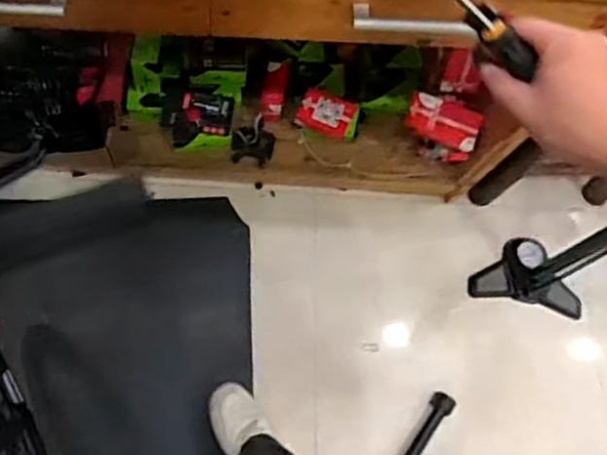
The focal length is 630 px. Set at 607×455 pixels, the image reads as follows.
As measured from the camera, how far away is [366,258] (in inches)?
61.24

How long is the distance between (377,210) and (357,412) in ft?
1.517

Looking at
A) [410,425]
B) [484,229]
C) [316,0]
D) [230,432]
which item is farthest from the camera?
[484,229]

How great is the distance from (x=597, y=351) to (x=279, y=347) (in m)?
0.655

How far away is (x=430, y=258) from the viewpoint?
156.6cm

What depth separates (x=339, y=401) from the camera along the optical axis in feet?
4.728

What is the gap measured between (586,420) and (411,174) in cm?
59.8

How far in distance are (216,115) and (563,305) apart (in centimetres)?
85.3

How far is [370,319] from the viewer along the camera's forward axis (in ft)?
4.962

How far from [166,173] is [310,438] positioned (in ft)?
2.175

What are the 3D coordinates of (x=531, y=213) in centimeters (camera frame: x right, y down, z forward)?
(52.1, -4.4, 160.1)

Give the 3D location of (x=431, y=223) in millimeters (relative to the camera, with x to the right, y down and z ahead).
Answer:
(295, -19, 1588)

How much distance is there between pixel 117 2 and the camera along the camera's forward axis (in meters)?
0.804

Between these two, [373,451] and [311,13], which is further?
[373,451]

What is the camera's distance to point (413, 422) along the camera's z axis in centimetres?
144.5

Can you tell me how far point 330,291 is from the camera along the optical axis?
4.968ft

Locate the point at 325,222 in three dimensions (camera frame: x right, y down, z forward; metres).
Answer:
(0.045, -0.018, 1.557)

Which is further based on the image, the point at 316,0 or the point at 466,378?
the point at 466,378

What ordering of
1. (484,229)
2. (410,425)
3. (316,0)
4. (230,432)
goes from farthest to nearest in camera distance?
(484,229) → (410,425) → (230,432) → (316,0)

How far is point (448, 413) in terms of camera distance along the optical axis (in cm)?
142.2

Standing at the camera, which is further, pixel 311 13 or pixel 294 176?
pixel 294 176

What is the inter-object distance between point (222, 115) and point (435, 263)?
606 millimetres

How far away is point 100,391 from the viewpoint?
4.524 ft
